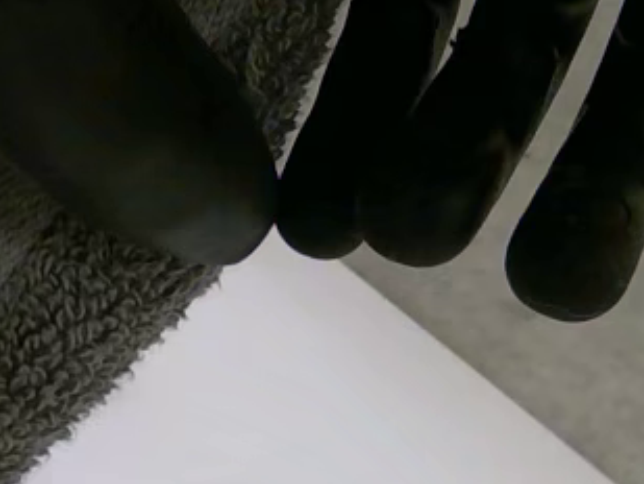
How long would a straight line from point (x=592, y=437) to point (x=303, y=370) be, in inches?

roughly 12.0 inches

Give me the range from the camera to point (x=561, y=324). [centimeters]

It's about 66.8 centimeters away.

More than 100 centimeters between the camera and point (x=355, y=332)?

Nope

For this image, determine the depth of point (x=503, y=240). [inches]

Somewhere near 27.1 inches.

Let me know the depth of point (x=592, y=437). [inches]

It's 25.8 inches away.

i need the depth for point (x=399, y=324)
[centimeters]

Its depth is about 67.8 centimeters.

